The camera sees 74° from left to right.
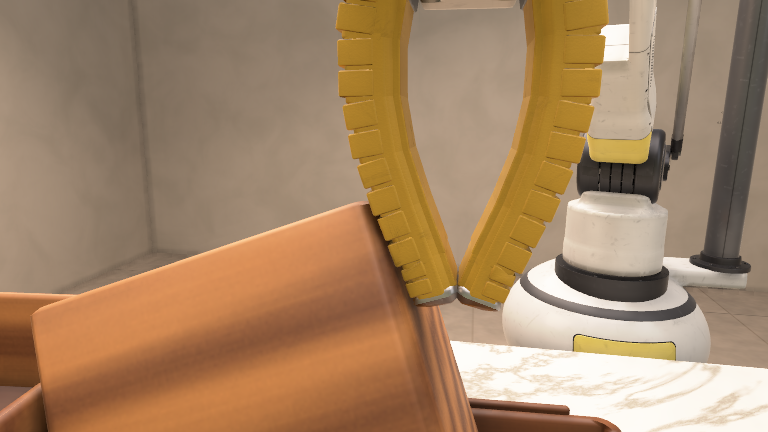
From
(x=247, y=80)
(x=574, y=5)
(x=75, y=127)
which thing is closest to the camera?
(x=574, y=5)

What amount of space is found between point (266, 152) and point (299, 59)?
753 millimetres

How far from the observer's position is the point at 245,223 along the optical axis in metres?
4.122

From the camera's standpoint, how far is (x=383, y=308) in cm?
18.9

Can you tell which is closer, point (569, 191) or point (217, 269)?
point (217, 269)

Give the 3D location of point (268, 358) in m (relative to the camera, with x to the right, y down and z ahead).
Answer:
(-0.044, 0.055, 0.195)

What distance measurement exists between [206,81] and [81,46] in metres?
0.844

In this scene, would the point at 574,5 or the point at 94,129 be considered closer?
the point at 574,5

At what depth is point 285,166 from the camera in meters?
3.965

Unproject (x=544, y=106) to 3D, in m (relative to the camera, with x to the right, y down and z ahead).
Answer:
(0.056, -0.038, 0.177)

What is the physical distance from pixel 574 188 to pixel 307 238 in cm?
369.1

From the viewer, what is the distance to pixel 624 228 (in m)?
0.772

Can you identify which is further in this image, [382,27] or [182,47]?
[182,47]

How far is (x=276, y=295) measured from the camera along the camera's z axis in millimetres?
197

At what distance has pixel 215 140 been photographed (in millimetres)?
4025

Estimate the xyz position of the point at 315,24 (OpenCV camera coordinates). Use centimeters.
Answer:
(-50.0, -139.8, 370.6)

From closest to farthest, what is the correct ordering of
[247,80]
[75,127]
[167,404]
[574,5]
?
1. [574,5]
2. [167,404]
3. [75,127]
4. [247,80]

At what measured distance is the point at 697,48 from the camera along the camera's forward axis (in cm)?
330.2

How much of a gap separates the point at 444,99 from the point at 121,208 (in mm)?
2594

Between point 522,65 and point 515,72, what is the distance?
0.211ft

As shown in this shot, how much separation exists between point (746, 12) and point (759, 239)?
337.9 cm

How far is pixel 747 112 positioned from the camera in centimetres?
80.1

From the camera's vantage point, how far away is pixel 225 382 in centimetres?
19.6
